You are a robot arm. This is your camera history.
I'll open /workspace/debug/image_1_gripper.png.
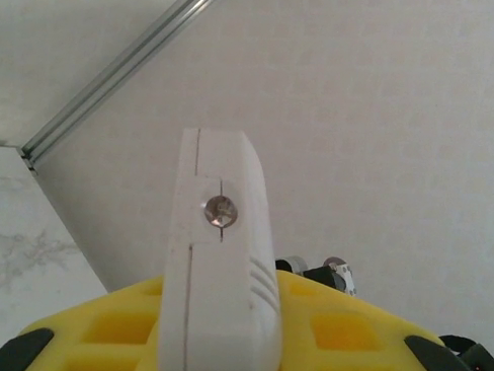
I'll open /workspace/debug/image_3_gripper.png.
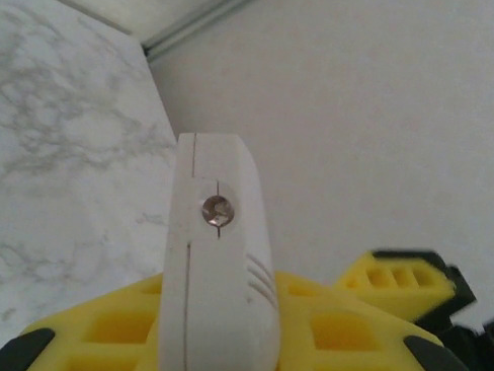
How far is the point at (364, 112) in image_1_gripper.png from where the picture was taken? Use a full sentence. The camera depth at the point at (364, 112) in image_1_gripper.png is 677 mm.
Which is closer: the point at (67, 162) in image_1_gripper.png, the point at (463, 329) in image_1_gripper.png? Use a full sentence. Between the point at (67, 162) in image_1_gripper.png and the point at (463, 329) in image_1_gripper.png, the one that comes first in depth is the point at (463, 329) in image_1_gripper.png.
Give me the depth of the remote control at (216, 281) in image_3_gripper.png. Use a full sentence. The picture puts the remote control at (216, 281) in image_3_gripper.png at a depth of 57 mm.
